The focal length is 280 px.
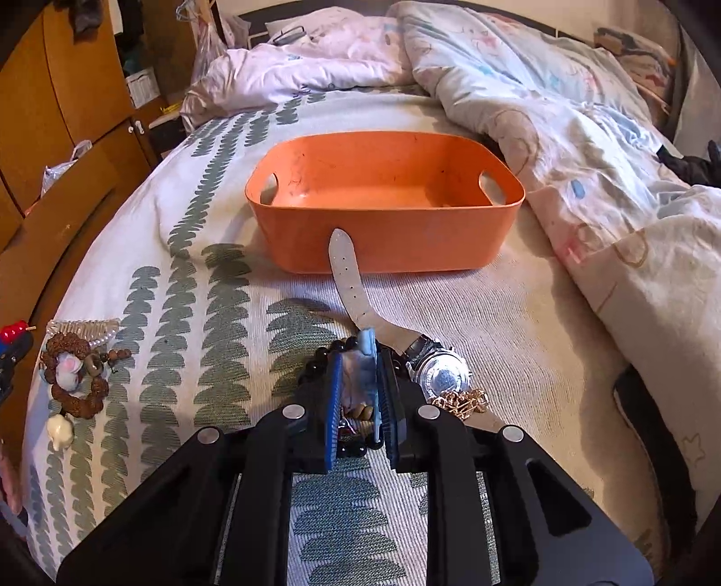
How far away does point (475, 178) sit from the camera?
24.0 centimetres

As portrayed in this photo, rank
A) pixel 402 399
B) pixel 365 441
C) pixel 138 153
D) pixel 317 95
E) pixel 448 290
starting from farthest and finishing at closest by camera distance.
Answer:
pixel 138 153 → pixel 317 95 → pixel 448 290 → pixel 365 441 → pixel 402 399

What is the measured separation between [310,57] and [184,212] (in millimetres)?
642

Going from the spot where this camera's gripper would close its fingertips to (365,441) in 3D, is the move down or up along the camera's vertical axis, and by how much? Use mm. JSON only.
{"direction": "down", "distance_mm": 42}

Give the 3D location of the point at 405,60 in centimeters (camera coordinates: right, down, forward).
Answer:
(14.2, -66.2, 59.7)

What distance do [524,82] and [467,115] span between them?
562 millimetres

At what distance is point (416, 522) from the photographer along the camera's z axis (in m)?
0.10

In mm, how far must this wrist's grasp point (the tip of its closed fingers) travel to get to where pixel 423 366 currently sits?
41

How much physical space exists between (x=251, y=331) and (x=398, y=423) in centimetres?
14.2

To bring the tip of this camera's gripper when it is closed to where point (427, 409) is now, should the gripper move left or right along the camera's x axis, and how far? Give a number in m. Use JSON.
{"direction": "right", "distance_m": 0.021}

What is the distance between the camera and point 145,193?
1.216 feet

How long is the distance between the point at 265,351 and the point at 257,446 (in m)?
0.12

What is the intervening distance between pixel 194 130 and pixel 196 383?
0.90 m

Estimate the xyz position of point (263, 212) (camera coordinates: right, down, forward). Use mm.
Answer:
(-56, -47, 159)

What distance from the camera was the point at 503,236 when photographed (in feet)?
0.59

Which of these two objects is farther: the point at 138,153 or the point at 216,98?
the point at 138,153

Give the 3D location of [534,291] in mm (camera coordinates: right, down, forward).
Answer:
(140, 2, 188)

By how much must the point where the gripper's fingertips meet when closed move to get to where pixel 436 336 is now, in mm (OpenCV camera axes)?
(52, -5, 47)

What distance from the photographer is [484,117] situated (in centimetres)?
30.2

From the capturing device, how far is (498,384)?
15.0 cm

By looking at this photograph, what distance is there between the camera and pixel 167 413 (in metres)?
0.15

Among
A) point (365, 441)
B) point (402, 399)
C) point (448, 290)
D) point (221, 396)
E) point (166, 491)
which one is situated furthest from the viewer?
point (448, 290)

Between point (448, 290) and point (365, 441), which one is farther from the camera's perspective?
point (448, 290)

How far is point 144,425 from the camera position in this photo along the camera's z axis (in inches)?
5.81

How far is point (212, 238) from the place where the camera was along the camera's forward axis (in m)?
0.26

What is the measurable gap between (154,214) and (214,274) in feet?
0.69
